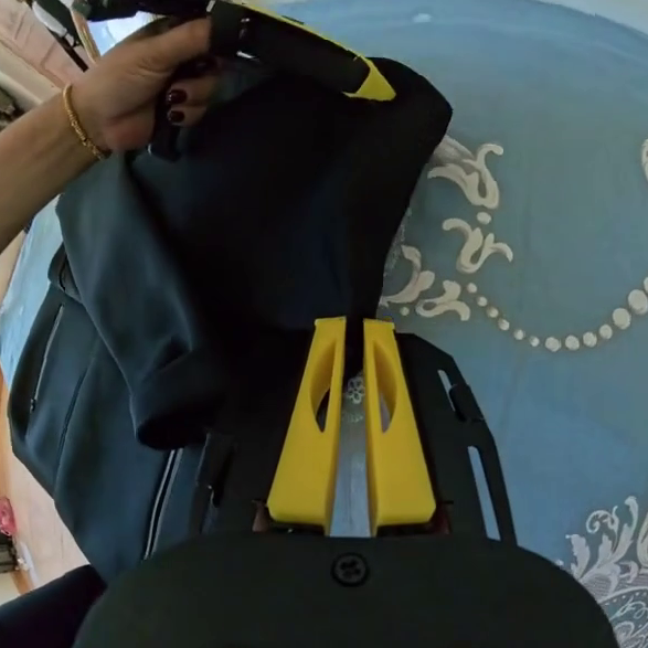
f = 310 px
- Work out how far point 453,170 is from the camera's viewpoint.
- 0.220 m.
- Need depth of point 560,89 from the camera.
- 0.191 m.
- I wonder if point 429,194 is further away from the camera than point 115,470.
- No.
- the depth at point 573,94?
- 0.185 m.
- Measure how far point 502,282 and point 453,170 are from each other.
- 0.102 m.
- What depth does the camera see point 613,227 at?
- 0.160 m.
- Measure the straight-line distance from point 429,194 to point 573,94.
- 0.198 m.
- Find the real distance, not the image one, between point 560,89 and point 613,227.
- 0.160 m.
